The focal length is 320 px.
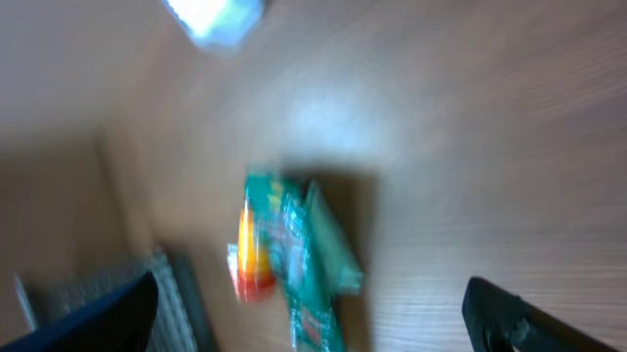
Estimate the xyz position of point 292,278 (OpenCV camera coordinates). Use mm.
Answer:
(-22, 127, 391)

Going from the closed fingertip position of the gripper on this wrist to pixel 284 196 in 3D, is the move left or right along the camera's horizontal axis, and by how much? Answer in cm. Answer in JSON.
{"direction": "left", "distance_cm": 3.0}

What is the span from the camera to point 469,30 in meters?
0.25

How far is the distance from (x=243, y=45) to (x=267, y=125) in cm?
11.4

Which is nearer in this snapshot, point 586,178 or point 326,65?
point 586,178

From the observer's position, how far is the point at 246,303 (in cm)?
57.6

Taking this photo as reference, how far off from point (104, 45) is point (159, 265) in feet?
1.49

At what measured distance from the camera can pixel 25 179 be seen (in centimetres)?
84.9

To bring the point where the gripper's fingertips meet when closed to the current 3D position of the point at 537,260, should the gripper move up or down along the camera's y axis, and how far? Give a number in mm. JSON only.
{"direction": "down", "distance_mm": 35}

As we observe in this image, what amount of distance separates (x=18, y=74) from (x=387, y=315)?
0.78m

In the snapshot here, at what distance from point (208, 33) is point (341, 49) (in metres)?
0.19

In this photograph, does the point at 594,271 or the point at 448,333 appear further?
the point at 448,333

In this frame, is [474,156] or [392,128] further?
[392,128]

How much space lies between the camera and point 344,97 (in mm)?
343

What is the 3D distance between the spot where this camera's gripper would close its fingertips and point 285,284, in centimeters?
35.3

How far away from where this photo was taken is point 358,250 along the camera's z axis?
37.7cm

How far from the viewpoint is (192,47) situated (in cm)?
51.2

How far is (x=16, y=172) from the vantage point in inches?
32.93

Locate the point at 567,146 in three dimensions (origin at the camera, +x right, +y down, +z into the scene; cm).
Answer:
(18.5, -2.1, 22.7)

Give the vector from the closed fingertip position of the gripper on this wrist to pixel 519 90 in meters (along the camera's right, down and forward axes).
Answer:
(0.158, -0.099, 0.144)

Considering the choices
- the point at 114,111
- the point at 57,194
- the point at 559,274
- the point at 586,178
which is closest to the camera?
the point at 586,178

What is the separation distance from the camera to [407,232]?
32.8 centimetres

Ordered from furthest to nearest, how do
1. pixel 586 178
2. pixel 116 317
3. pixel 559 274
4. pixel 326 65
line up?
pixel 326 65 > pixel 559 274 > pixel 586 178 > pixel 116 317

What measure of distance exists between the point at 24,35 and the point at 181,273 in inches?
20.44

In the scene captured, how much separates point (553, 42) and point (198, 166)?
527mm

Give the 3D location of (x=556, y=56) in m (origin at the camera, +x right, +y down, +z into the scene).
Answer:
(0.173, -0.083, 0.220)

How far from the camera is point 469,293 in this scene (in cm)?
9.3
